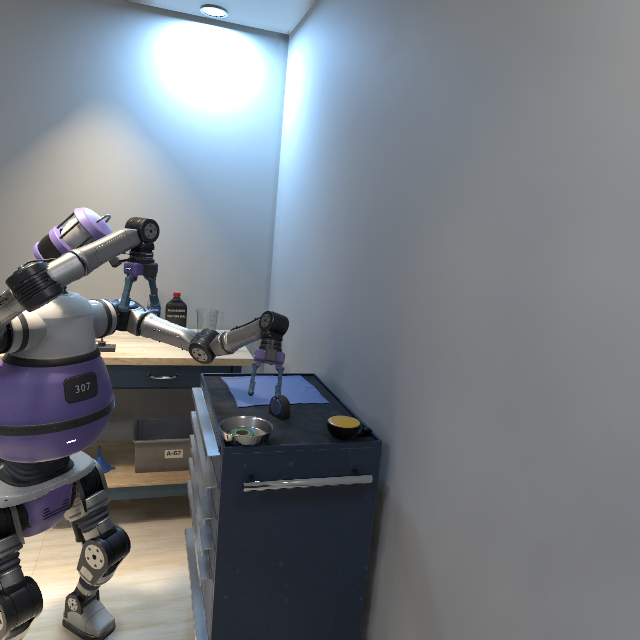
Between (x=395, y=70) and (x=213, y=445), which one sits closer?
(x=213, y=445)

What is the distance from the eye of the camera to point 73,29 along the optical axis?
2638 mm

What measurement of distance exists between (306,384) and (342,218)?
653 millimetres

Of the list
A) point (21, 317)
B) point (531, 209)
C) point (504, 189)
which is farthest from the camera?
point (21, 317)

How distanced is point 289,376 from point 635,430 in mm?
1437

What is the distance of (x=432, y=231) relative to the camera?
1.373 meters

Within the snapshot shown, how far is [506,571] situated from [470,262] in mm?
654

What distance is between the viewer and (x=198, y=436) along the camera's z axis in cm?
176.3

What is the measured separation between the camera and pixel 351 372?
188.3 cm

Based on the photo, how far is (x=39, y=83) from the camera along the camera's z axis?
2.639 meters

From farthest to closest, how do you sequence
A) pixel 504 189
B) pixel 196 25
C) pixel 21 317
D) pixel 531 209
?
pixel 196 25 > pixel 21 317 > pixel 504 189 > pixel 531 209

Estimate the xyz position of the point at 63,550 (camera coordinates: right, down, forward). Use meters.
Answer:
(-1.174, 1.055, 2.406)

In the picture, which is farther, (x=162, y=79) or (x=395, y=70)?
(x=162, y=79)

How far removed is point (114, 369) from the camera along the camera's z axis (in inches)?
95.78

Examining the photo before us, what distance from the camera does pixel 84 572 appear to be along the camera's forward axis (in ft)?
6.156

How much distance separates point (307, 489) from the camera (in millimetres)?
1477

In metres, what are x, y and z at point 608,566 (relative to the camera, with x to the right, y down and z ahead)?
(0.452, 0.386, 0.823)

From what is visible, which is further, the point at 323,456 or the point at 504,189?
the point at 323,456

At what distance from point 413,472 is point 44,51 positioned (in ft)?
8.766

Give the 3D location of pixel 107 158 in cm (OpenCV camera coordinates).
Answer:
(-113.1, -85.9, 279.7)

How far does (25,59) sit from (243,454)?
2395mm

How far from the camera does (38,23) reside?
8.495 feet

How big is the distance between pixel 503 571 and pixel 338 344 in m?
1.087
